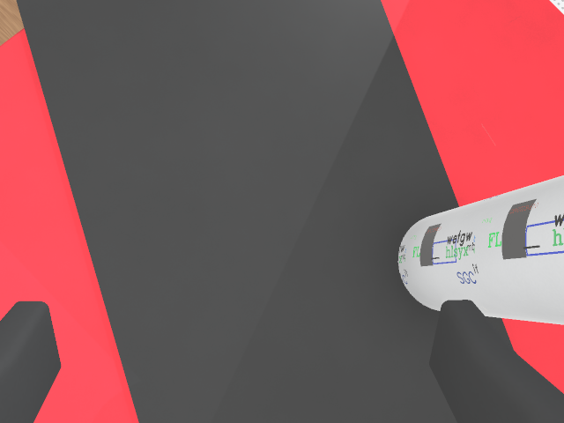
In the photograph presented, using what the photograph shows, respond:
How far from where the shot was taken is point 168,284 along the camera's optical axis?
9.73 inches

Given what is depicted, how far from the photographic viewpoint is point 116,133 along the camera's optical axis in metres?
0.254

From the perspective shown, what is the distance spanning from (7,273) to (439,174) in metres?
0.239

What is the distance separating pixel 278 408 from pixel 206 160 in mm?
135

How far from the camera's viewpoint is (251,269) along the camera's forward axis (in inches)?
10.05

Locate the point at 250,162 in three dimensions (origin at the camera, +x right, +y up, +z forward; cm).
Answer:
(-1.7, 2.7, 26.4)

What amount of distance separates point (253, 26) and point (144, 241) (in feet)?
0.449

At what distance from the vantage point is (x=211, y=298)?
0.819 ft

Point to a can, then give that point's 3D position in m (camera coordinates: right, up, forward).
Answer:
(535,251), at (0.081, -0.013, 0.157)

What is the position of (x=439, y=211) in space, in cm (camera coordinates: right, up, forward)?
(8.9, 0.0, 27.7)

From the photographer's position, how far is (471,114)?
293 mm

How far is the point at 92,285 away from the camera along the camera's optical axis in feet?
0.798

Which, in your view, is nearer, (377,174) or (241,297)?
(241,297)

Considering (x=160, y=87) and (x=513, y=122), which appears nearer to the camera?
(x=160, y=87)

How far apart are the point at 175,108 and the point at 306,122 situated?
0.239 feet

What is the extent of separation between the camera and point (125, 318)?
24.1 centimetres

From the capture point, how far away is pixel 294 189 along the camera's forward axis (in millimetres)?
266
